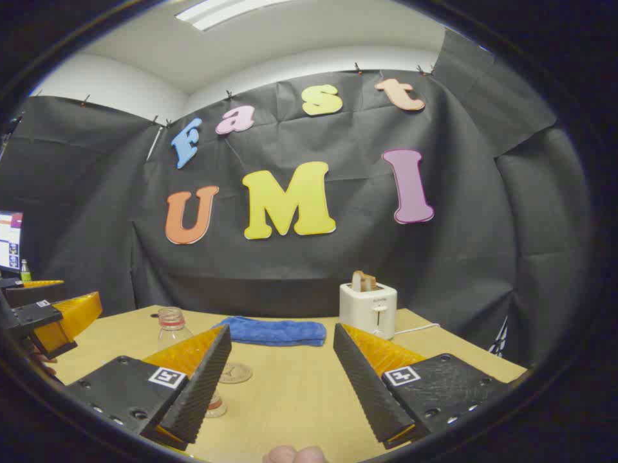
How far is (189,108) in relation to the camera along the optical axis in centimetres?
198.0

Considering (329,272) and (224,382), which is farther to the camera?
(329,272)

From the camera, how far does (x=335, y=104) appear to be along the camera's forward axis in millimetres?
883

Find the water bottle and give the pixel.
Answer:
(172, 326)

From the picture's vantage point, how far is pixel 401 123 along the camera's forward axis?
0.758 m

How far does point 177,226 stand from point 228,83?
8.087ft

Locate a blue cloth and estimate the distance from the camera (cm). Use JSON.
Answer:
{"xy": [273, 331], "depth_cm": 55.6}

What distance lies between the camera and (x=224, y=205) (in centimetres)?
89.0

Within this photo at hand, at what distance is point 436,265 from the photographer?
64.8cm

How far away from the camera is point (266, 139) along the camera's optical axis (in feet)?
3.018

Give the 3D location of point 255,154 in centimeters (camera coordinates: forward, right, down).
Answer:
(90.9, -24.8, -42.3)

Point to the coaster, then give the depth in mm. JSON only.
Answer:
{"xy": [235, 372], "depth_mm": 326}

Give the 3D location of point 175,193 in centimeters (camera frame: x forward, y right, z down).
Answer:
(99.5, -76.1, -26.0)

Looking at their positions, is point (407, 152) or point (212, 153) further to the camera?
point (212, 153)

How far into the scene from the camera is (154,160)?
1.128 meters

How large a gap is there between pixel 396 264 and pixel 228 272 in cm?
65.9

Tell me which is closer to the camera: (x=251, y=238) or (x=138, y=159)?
(x=251, y=238)

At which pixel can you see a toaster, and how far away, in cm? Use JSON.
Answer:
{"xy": [367, 309], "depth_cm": 45.9}

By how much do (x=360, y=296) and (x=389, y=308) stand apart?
0.281 feet

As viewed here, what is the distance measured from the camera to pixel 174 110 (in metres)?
1.818

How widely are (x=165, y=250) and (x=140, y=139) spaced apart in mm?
1131
